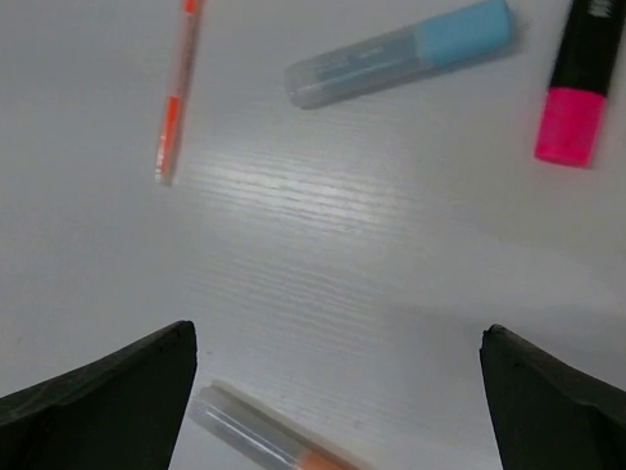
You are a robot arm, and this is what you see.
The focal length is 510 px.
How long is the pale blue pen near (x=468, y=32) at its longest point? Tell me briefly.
Roughly 0.120 m at its longest.
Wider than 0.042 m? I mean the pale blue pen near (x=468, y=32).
No
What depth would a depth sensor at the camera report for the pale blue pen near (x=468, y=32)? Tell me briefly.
The pale blue pen near (x=468, y=32) sits about 0.241 m away.
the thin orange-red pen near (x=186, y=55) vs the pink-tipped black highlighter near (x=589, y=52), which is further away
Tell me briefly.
Probably the thin orange-red pen.
